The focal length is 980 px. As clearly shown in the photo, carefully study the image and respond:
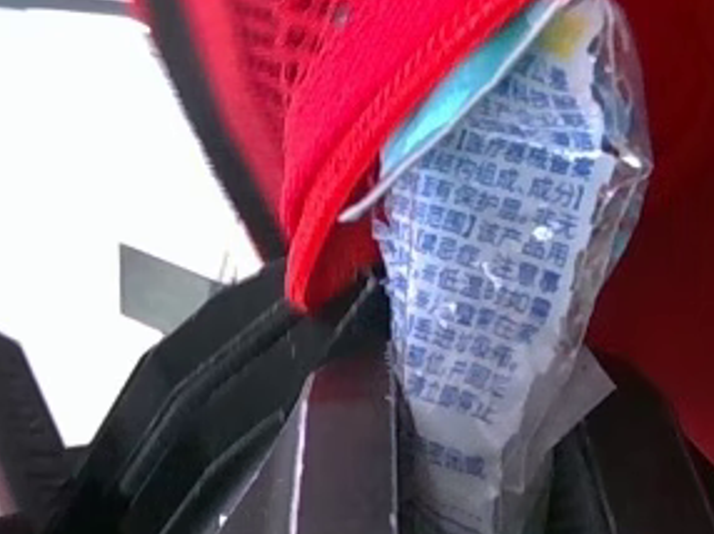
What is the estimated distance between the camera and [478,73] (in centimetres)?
7.0

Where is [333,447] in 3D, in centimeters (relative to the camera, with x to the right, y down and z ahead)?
(-0.2, 1.3, 7.0)

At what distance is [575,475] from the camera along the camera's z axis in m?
0.068

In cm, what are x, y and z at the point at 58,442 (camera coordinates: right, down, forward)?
(-4.7, 2.8, 15.4)

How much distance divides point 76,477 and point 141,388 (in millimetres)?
20

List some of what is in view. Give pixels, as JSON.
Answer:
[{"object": "clear printed packet", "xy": [510, 253]}]

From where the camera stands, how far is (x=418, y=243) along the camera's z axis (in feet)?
0.239

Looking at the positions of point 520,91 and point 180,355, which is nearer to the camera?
point 520,91

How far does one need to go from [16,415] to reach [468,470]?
0.344 feet

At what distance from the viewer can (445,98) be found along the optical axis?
72mm

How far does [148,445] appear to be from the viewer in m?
0.126

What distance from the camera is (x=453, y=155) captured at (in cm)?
7.1

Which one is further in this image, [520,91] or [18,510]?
[18,510]

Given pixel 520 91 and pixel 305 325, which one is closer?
pixel 520 91

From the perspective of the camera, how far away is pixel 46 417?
0.517 ft

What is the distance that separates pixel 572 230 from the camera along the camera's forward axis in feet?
0.224

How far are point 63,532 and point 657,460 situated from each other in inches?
3.77

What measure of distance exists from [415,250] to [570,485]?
2.0cm
